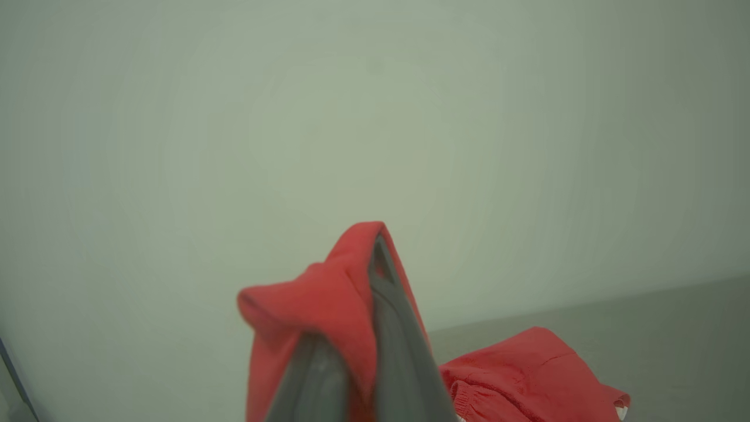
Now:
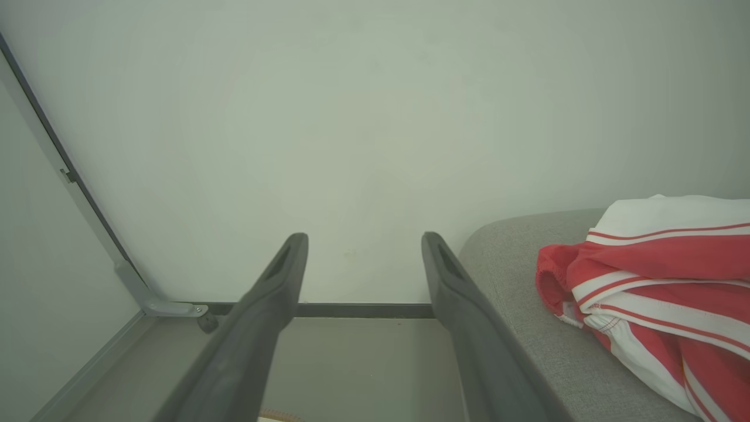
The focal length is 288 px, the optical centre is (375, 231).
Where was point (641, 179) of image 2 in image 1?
[511, 293]
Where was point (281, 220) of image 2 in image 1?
[201, 344]
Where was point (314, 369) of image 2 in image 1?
out of view
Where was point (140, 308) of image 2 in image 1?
out of view
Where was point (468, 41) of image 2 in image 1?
[362, 198]
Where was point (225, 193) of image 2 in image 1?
[143, 319]
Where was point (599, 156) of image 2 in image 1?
[474, 277]
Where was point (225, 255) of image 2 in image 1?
[136, 384]
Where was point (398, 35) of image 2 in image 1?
[309, 193]
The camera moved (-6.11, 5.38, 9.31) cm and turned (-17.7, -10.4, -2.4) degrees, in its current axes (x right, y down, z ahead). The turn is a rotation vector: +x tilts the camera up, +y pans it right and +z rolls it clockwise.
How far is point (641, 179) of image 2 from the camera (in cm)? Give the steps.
In image 1: (511, 293)
Lens distortion: too large to triangulate
Depth ≈ 49.9 cm
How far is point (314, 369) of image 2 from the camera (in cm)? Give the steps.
In image 1: out of view, so can't triangulate
Depth ≈ 68.8 cm
